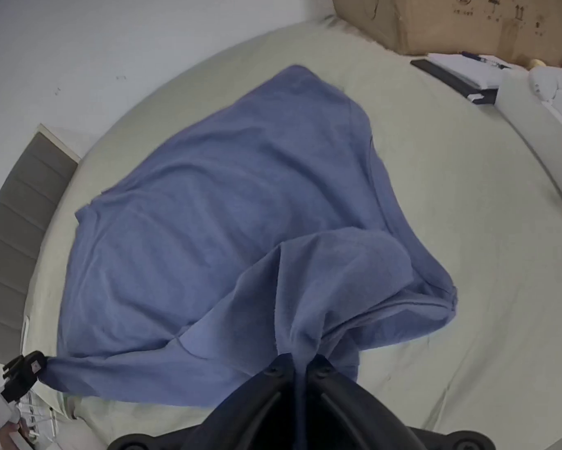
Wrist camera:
(1) Which sits closer to the camera, the point at [360, 87] or the point at [171, 82], in this frame? Reply in plain English.
Solution: The nearer one is the point at [360, 87].
(2) Which sits closer to the camera, the point at [136, 236] or the point at [433, 184], in this frame? Reply in plain English.
Solution: The nearer one is the point at [433, 184].
(3) Which sits closer to the camera, the point at [463, 271] or the point at [445, 192], in this frame? Reply in plain English.
Solution: The nearer one is the point at [463, 271].
(4) what is distance of the point at [146, 287] to the camera
Measure in centimetres. Reply in plain English.
Solution: Maybe 25.3 cm.
